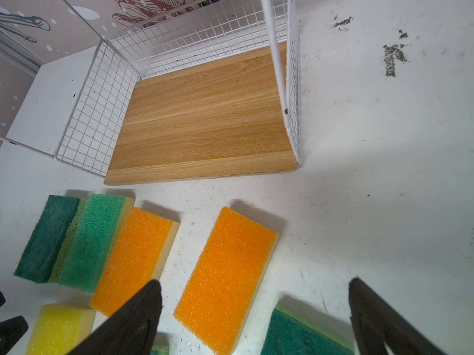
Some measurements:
In image coordinates where x increases rightward, what sign, positive or negative, does the horizontal displacement from the orange sponge @ (215, 303) to the shelved green sponge @ (106, 211) have? Negative.
Which way would a fan aimed from the orange sponge @ (215, 303) at the shelved green sponge @ (106, 211) push the air, right or left as seen by the camera? Left.
When handing tools across in bottom-to-top image order, which of the orange sponge @ (215, 303) or the shelved green sponge @ (106, 211) passes over first? The orange sponge.
